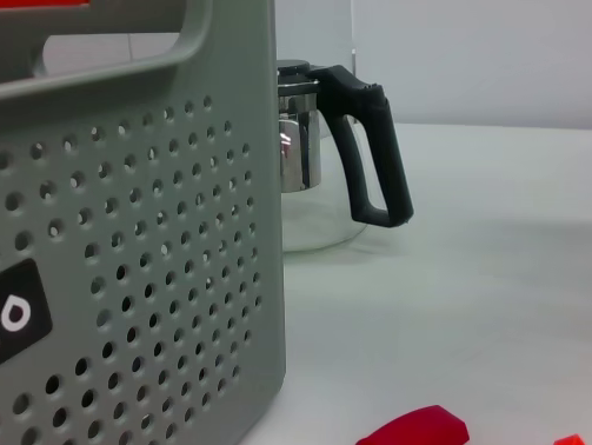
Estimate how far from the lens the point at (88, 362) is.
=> 20.0 cm.
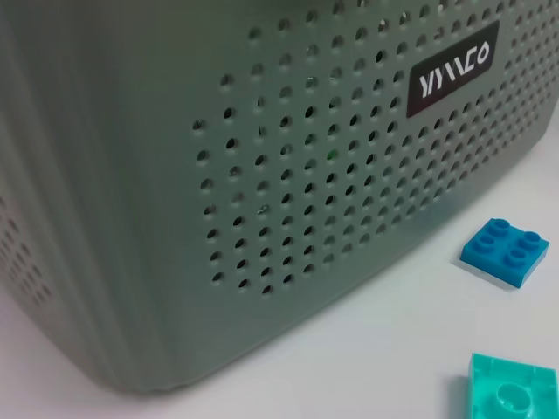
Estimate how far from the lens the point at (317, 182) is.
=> 19.3 cm.
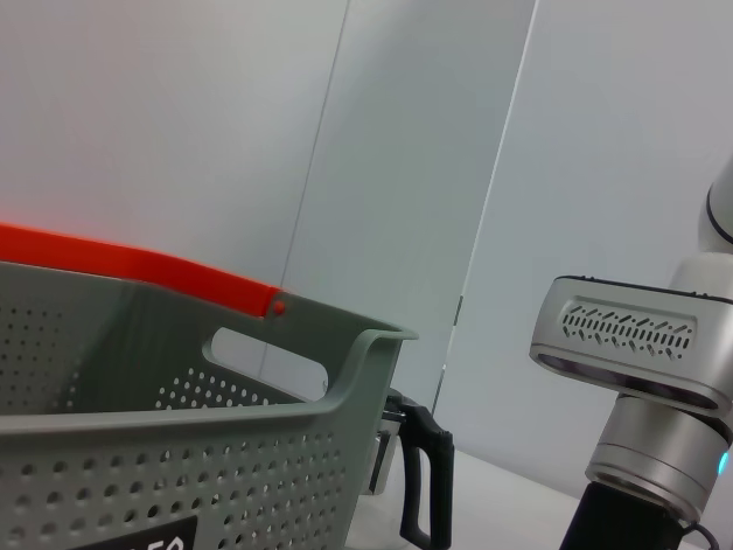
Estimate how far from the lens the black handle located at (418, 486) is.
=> 56.8 cm.
